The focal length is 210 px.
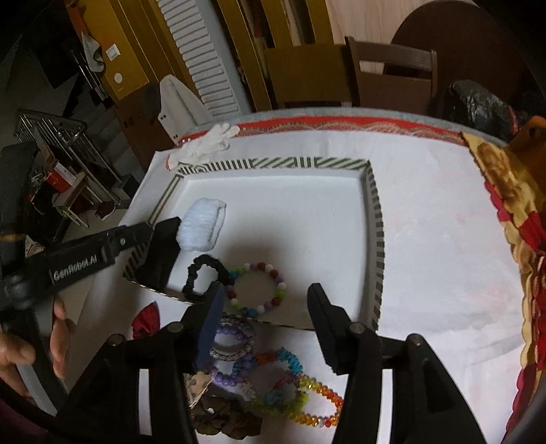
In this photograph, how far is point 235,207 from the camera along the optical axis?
312 mm

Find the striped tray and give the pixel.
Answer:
(375, 239)

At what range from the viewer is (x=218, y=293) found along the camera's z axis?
0.105m

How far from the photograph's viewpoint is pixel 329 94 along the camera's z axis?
0.708 meters

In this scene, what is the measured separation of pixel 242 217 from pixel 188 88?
3.135 ft

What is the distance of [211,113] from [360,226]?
1.056 metres

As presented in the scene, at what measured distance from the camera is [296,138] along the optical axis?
382 mm

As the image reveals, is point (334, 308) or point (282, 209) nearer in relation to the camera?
point (334, 308)

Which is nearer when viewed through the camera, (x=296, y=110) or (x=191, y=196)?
(x=191, y=196)

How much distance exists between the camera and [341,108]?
1.394 feet

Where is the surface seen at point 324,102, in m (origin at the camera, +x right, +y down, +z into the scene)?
(0.271, -0.588, 0.777)

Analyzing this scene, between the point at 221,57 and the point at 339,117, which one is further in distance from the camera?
the point at 221,57

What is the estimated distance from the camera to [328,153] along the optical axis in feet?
1.098

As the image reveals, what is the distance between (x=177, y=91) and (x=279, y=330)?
3.228 ft

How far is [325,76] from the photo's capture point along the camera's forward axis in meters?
0.646

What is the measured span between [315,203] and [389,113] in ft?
1.170

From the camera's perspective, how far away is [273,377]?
17.5cm

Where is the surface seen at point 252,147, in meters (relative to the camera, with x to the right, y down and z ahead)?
(-0.023, -0.176, 0.400)
